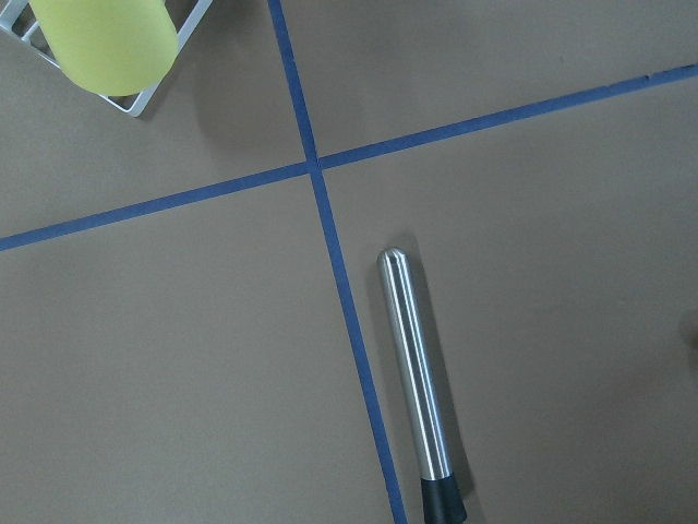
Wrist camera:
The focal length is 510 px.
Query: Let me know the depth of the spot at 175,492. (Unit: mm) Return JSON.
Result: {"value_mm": 404}
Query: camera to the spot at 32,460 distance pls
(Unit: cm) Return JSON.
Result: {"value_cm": 40.8}
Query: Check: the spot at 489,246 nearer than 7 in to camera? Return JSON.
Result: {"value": false}
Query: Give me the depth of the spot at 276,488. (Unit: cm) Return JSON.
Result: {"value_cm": 40.1}
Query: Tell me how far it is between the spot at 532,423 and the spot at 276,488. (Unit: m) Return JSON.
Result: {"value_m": 0.207}
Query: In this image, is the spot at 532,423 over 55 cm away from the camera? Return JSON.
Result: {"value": false}
